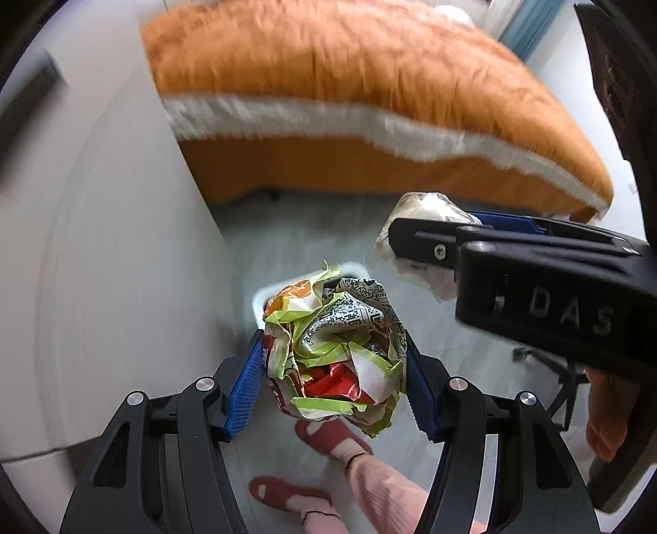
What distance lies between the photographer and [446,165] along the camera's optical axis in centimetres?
58.8

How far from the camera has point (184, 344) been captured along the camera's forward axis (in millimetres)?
291

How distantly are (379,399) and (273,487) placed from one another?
0.718m

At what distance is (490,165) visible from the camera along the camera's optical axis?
56.3cm

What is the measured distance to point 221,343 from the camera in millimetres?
487

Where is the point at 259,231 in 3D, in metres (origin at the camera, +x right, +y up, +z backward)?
(-0.219, 0.137, -0.780)

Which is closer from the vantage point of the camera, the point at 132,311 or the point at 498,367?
the point at 132,311

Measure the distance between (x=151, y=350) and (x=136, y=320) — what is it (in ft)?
0.127

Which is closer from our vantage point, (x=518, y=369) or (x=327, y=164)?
(x=327, y=164)

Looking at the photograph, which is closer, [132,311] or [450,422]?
[450,422]

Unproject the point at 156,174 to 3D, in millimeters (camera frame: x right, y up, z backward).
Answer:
(-192, 111, -219)

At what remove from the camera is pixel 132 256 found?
18.0 cm

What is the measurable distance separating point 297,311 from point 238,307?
26.01 inches

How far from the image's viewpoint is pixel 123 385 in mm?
138

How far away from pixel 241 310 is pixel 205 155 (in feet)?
1.429

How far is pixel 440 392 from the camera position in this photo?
0.072m

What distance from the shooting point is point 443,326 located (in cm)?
76.8

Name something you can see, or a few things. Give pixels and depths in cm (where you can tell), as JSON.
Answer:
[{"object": "whitish crumpled plastic wad", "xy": [423, 214]}, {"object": "orange cover", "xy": [349, 74], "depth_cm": 35.4}, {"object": "crumpled green-and-red wrapper", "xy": [335, 353], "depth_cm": 9.1}, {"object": "trash bin", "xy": [263, 296]}, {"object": "grey floor", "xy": [296, 242], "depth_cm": 78.5}]
